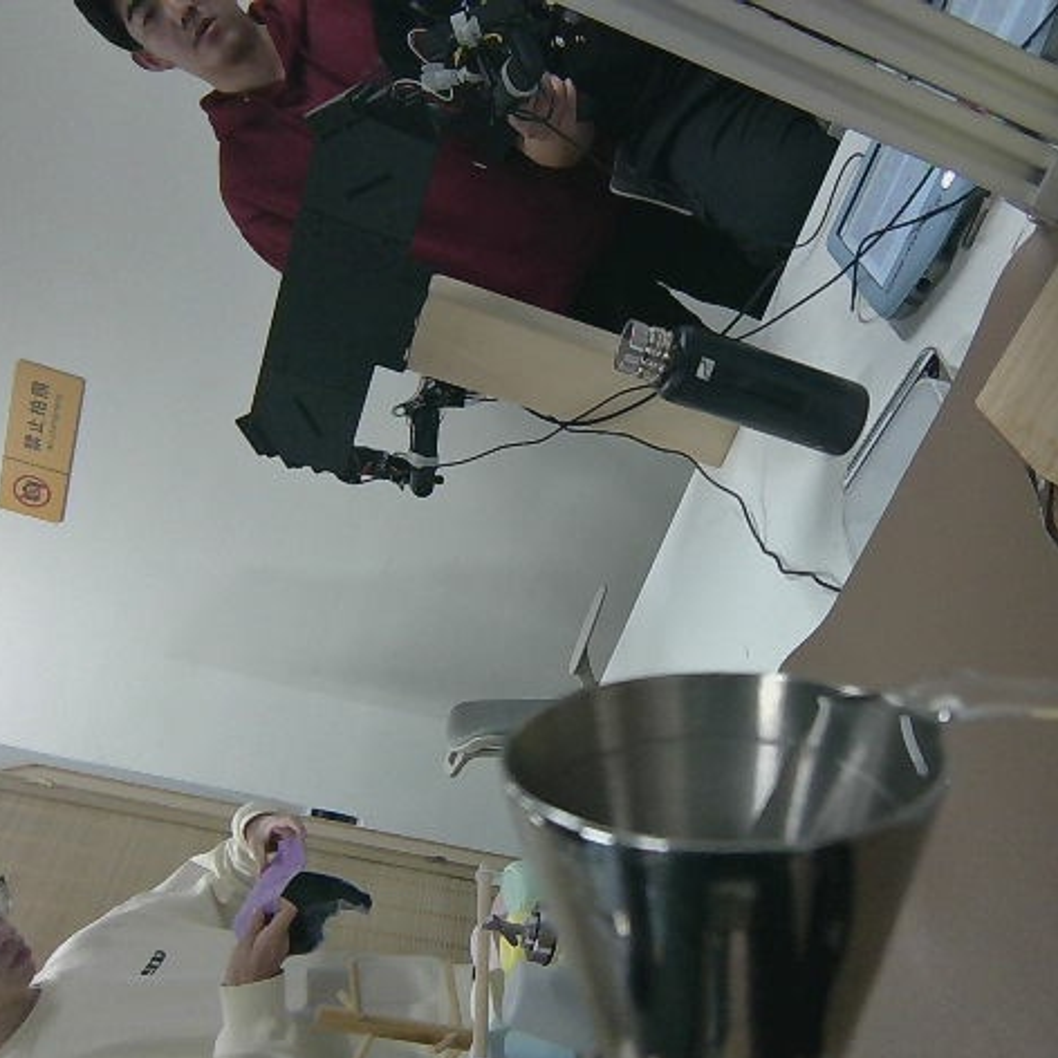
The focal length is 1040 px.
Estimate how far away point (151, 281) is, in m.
2.38
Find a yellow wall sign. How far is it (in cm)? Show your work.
Position in the image: (43, 440)
Edges: (6, 436), (75, 446)
Apparent span = √((75 - 6)² + (446 - 436)²) = 70 px
Real span ≈ 15.9 cm
Distance from the camera = focal length × real span / apparent span = 1040 × 15.9 / 70 = 236.2 cm
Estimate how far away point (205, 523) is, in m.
2.64
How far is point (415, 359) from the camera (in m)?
1.18
